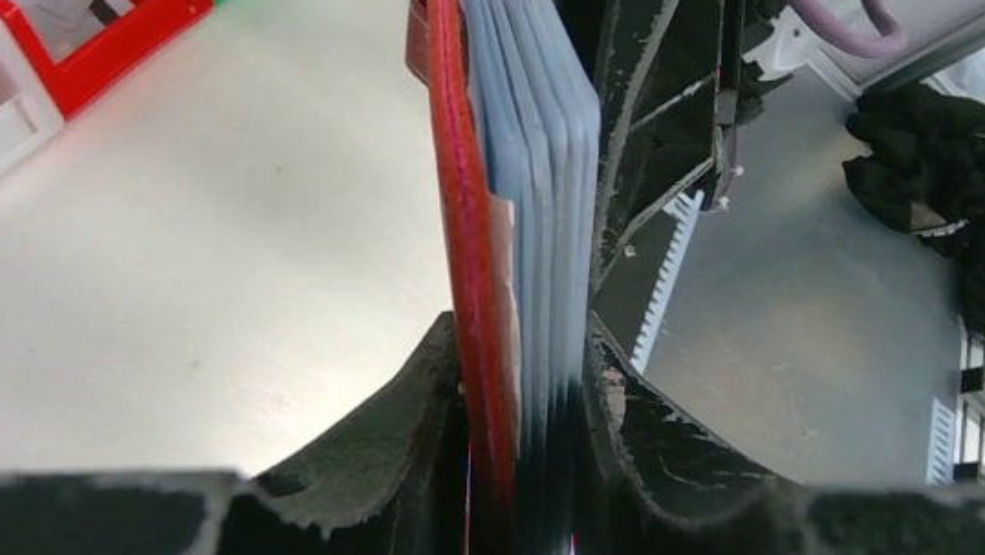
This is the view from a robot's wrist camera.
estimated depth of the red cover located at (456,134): 94 millimetres
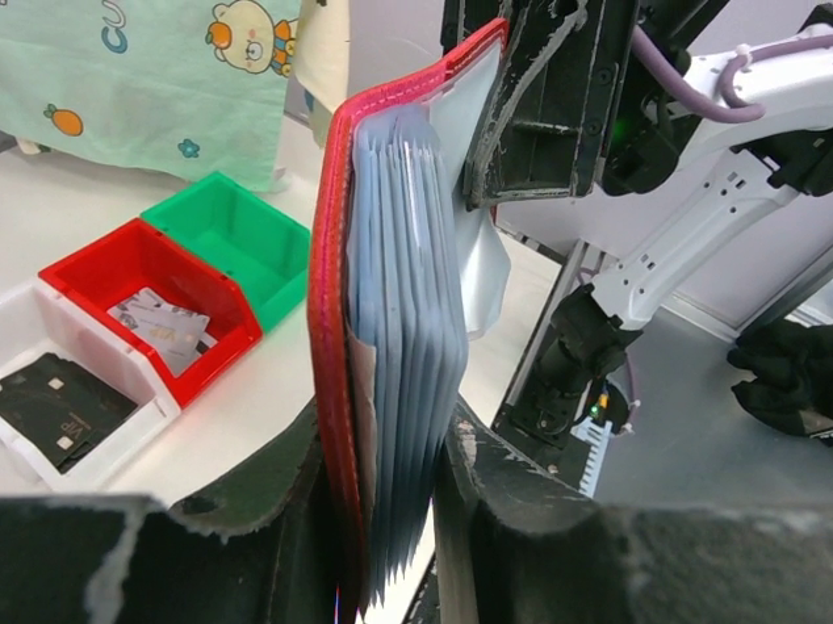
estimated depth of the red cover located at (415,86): 119 millimetres
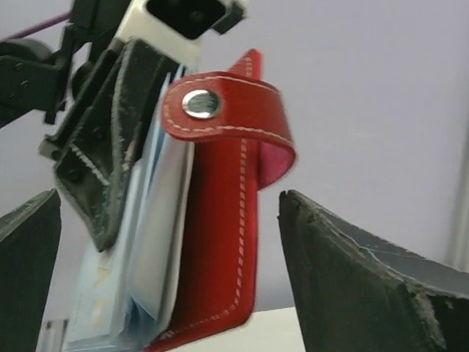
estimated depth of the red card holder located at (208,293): 144 millimetres
